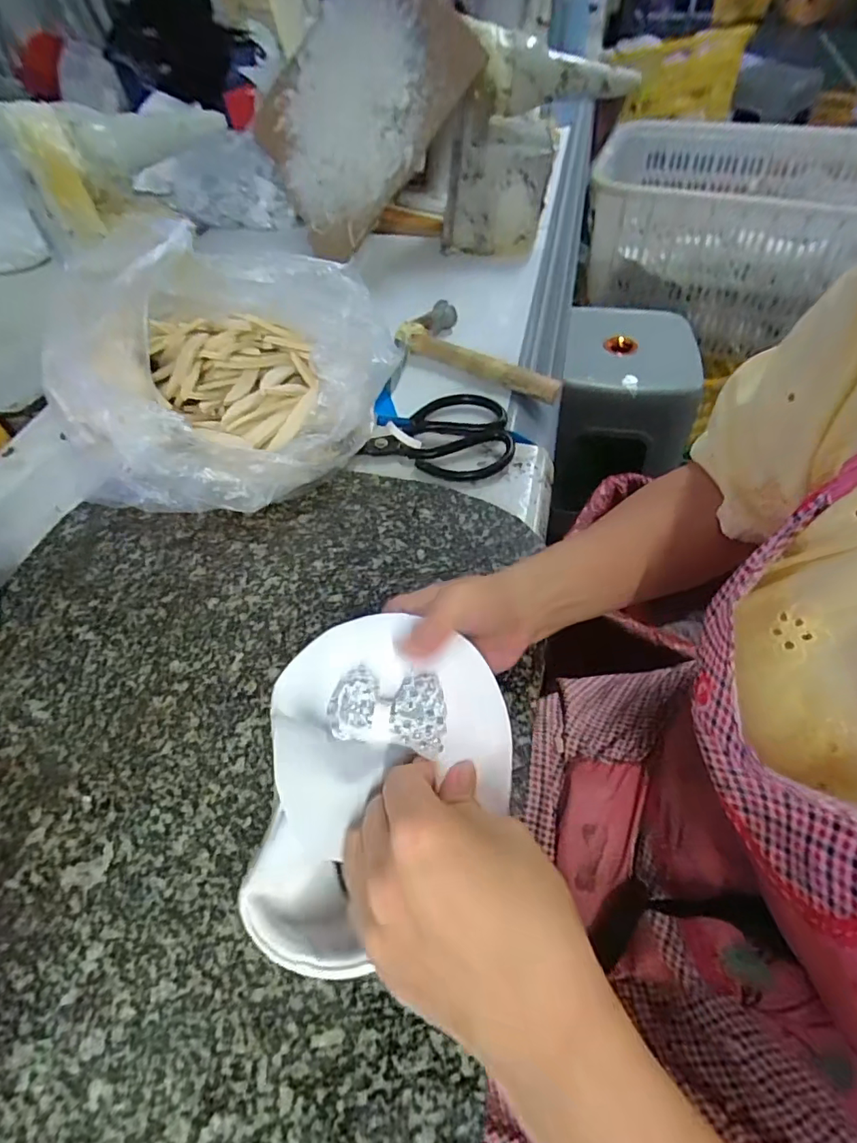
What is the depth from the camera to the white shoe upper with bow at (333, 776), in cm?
24.6
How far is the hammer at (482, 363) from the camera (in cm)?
53.9
